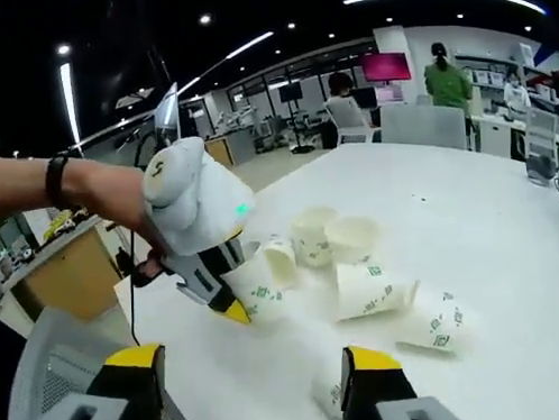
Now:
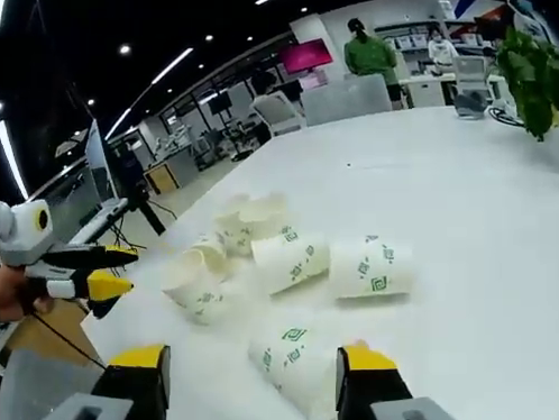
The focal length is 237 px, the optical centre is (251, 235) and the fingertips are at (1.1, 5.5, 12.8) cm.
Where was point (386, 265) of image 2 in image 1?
[454, 327]
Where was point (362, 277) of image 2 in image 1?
[431, 332]
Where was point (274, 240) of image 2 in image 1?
[356, 269]
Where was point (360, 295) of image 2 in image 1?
[421, 345]
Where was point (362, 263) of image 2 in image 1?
[435, 319]
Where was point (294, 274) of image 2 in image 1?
[367, 308]
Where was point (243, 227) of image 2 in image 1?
[320, 241]
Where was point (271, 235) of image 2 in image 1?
[352, 261]
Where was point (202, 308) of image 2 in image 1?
[256, 303]
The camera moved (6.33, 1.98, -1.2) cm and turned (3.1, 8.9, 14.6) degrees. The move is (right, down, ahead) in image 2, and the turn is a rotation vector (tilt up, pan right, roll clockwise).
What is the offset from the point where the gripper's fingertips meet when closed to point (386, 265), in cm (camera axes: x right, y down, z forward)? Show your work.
Match in image 1: (454, 327)
Lens distortion: too large to triangulate
Estimated depth ≈ 18.9 cm
Right of the camera ≈ 12.3 cm
Down from the camera ≈ 2.8 cm
From the fingertips = (right, down, depth) - fingertips = (12.3, 2.8, 18.9) - (1.1, 5.5, 12.8) = (11.2, -2.7, 6.1) cm
Between the fingers? no
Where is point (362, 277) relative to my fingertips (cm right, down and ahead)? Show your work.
Match in image 1: (431, 332)
Lens distortion: too large to triangulate
Estimated depth ≈ 20.1 cm
Right of the camera ≈ 10.3 cm
Down from the camera ≈ 4.0 cm
From the fingertips = (right, down, depth) - fingertips = (10.3, 4.0, 20.1) - (1.1, 5.5, 12.8) = (9.2, -1.5, 7.3) cm
Between the fingers? no
